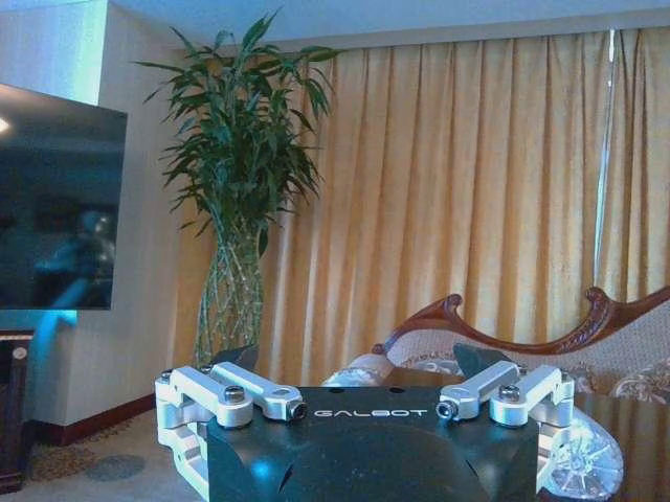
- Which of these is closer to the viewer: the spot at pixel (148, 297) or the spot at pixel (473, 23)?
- The spot at pixel (473, 23)
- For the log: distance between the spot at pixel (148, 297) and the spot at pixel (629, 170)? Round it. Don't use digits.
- Two hundred eighty centimetres
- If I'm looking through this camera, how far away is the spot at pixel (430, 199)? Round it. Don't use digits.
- Two hundred thirty-eight centimetres
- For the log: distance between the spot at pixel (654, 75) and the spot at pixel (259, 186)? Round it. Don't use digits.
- Two hundred twelve centimetres
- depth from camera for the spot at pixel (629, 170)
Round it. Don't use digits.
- Two hundred twelve centimetres
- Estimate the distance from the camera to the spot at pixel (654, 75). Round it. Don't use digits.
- Two hundred thirteen centimetres
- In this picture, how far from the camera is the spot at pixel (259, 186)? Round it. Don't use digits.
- One hundred eighty-seven centimetres
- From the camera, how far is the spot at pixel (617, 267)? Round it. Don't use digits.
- Two hundred nine centimetres
